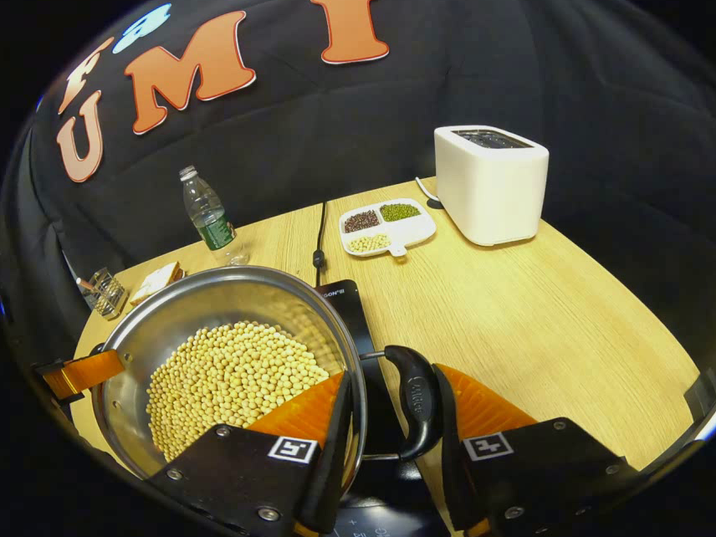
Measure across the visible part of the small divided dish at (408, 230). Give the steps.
Real size ≈ 15.4 cm
Opposite edges: (341, 240), (432, 220)
Apparent size = √((432 − 341)² + (240 − 220)²) = 93 px
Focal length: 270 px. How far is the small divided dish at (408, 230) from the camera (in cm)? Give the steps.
Depth = focal length × real size ÷ apparent size = 270 × 15.4 ÷ 93 = 44.7 cm
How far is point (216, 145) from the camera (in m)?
0.48
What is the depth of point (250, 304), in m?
0.22
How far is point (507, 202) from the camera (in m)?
0.30
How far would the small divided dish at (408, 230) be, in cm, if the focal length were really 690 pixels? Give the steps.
Depth = focal length × real size ÷ apparent size = 690 × 15.4 ÷ 93 = 114.3 cm
